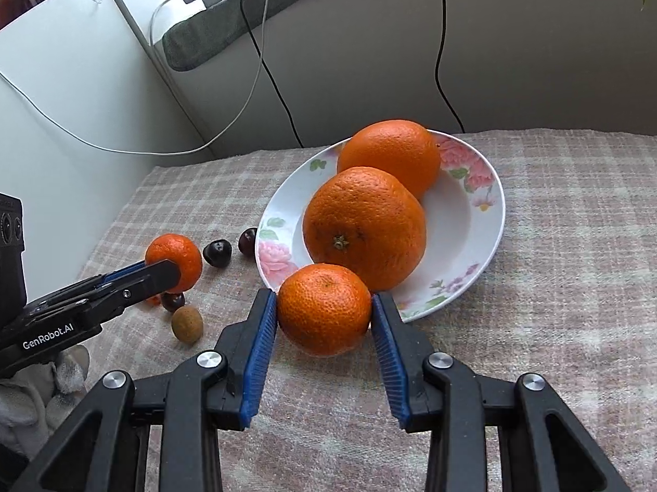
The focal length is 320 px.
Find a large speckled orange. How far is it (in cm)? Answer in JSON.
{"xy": [362, 220], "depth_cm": 16.2}
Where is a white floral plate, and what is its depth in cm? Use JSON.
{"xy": [463, 205], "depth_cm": 20.6}
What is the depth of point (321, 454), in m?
0.144
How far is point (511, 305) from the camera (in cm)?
16.5
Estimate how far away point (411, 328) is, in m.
0.094
